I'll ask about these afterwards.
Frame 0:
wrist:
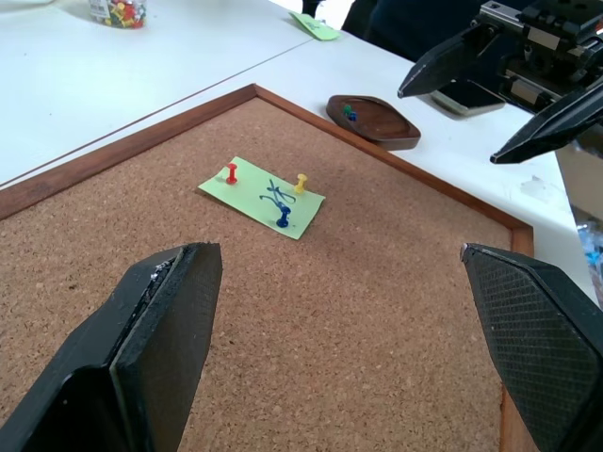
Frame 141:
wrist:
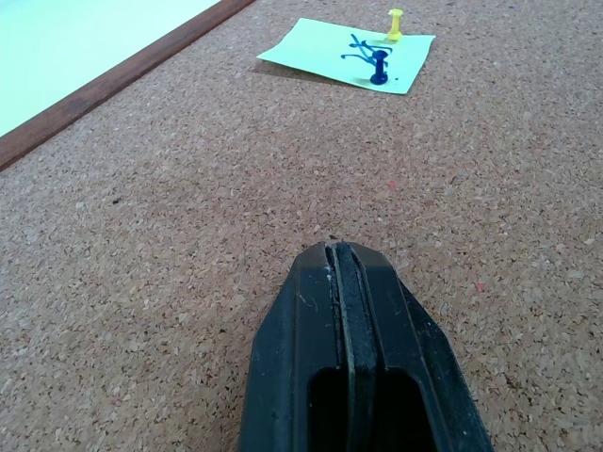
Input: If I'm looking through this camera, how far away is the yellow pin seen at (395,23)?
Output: roughly 18.7 cm
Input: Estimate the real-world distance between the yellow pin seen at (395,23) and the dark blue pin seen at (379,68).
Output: roughly 3.8 cm
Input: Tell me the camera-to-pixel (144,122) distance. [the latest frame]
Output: roughly 16.4 cm
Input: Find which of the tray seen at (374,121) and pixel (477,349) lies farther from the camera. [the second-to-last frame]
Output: the tray seen at (374,121)
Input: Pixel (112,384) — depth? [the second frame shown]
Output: roughly 9.4 cm
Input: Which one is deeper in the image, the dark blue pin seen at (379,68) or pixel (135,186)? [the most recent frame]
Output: the dark blue pin seen at (379,68)
